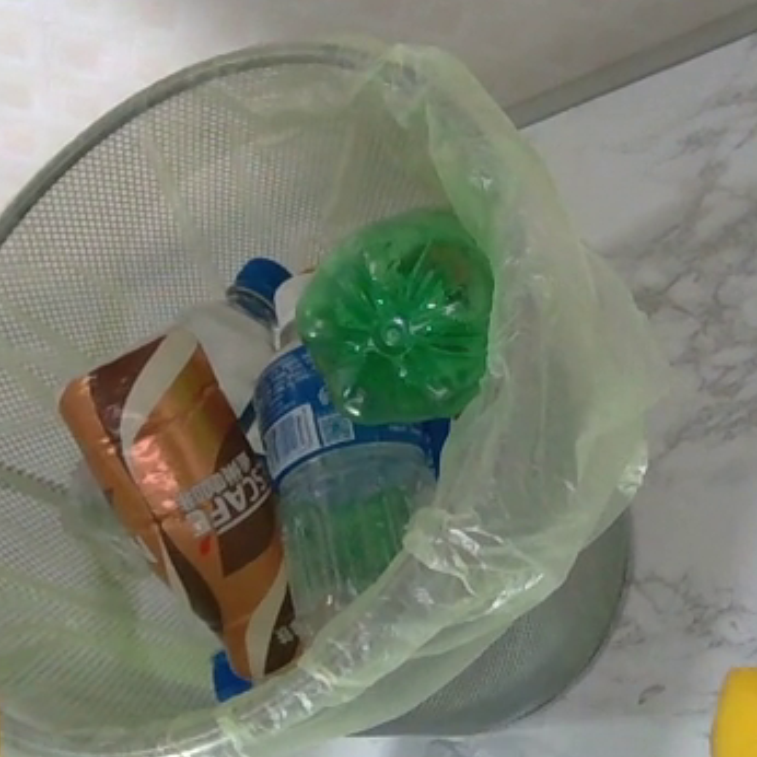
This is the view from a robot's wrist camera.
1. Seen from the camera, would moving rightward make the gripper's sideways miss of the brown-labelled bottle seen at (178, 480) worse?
yes
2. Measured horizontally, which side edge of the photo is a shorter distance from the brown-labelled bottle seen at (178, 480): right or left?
left
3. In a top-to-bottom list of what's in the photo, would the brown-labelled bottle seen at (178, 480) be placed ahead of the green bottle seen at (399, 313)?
no
